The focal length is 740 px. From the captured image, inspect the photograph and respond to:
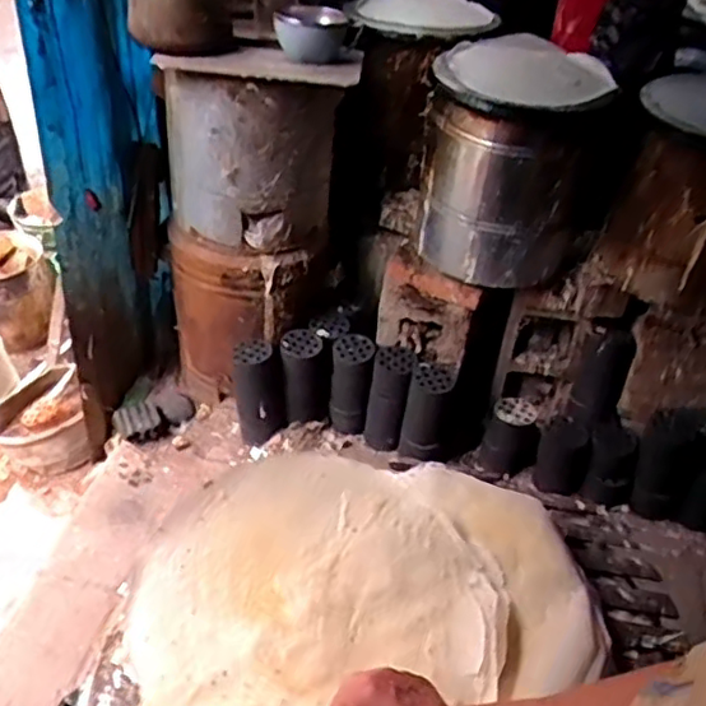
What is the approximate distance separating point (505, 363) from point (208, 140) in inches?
36.86

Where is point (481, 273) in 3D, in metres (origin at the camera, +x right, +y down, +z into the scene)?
(0.287, -0.178, 1.658)

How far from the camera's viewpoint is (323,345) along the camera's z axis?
69.65 inches

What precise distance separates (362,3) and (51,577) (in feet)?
5.054

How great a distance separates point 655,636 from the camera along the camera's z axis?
747mm

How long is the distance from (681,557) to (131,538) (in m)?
1.247

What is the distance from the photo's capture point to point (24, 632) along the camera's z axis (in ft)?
4.712

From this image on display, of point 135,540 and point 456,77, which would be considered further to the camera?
point 135,540

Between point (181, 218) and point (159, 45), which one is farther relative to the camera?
point (181, 218)

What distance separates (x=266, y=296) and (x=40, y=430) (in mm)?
742

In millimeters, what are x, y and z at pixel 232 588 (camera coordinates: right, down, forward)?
(-119, 233, 734)

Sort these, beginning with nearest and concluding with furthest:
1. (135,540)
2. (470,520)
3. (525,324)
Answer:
(470,520) < (135,540) < (525,324)

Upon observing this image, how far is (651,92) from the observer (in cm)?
155.4

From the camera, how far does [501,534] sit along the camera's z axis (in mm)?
794

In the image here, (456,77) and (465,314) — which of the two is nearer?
(456,77)

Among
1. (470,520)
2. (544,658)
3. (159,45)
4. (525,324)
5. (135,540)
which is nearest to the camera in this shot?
(544,658)

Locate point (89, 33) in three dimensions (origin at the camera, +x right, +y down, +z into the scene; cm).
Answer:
(-51.5, -62.5, 145.9)

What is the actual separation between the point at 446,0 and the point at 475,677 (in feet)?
6.192

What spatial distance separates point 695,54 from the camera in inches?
99.01

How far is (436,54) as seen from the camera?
1.639 metres

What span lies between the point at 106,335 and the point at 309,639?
126.9cm

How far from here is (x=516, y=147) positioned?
57.50 inches

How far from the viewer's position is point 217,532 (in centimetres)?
76.9
